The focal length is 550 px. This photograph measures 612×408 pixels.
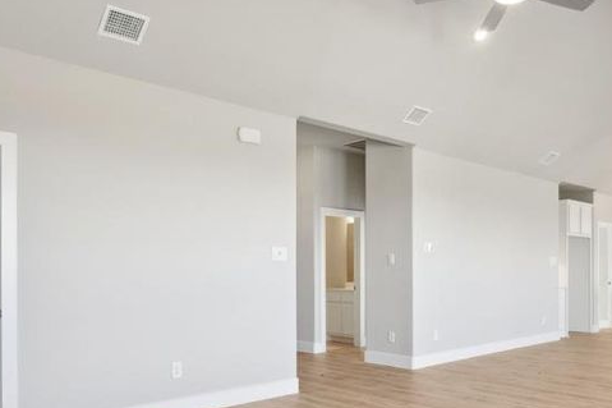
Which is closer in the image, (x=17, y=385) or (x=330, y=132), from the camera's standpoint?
(x=17, y=385)

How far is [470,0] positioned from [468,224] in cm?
343

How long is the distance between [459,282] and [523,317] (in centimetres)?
197

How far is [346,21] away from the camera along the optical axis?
4.72m

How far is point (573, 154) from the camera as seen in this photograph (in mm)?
8468

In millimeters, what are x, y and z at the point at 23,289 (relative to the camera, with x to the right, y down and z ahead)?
(-1960, 621, 4037)

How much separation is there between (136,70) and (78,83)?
43 cm

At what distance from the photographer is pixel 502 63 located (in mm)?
5885

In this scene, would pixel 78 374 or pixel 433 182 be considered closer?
pixel 78 374

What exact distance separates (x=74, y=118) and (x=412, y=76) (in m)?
3.12

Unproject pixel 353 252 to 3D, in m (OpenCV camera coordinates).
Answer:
(0.87, 0.89, 9.86)

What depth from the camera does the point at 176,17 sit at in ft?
13.9

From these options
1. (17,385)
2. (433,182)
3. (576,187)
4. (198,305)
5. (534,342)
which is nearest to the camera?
(17,385)

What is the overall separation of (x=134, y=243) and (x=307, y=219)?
4194 millimetres

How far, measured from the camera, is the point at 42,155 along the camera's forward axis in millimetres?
4211

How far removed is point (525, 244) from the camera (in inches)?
339

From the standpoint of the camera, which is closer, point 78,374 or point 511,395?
point 78,374

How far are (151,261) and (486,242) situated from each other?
5.04m

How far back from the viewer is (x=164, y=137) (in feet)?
15.8

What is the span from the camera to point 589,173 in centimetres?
946

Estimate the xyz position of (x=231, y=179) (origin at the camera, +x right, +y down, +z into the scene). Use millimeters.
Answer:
(-654, -196, 5187)

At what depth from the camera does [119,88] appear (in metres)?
4.60

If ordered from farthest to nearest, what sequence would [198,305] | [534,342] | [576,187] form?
[576,187]
[534,342]
[198,305]
